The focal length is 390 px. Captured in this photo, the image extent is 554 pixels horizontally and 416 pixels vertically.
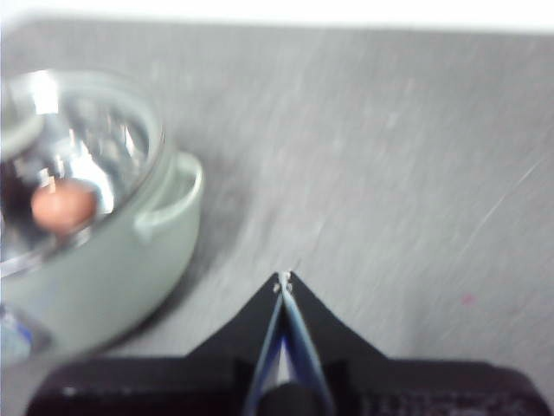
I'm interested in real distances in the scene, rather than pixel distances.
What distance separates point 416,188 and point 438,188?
23 millimetres

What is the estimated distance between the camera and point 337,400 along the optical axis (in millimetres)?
64

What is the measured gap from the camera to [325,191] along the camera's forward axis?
0.453m

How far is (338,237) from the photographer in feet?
1.346

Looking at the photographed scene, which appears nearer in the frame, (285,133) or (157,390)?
(157,390)

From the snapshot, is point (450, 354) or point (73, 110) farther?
point (73, 110)

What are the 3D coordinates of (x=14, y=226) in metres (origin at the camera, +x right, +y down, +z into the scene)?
(-0.255, 0.019, 0.370)

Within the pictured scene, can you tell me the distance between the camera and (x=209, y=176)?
1.606 feet

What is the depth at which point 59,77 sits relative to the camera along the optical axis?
0.379m

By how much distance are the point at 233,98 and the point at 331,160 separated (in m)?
0.209

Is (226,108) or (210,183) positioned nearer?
(210,183)

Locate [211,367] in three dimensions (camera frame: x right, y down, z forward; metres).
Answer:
(-0.010, 0.023, 0.056)

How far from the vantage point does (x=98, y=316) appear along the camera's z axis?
0.992 ft

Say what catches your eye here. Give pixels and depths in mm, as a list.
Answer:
- lid [77,156]: 406 mm
- brown-orange egg [61,204]: 354 mm
- pot [112,268]: 288 mm

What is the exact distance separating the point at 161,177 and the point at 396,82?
416 mm

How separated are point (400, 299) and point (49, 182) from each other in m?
0.361

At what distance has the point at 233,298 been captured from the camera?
0.375m

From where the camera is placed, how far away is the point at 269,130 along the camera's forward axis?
0.539 m
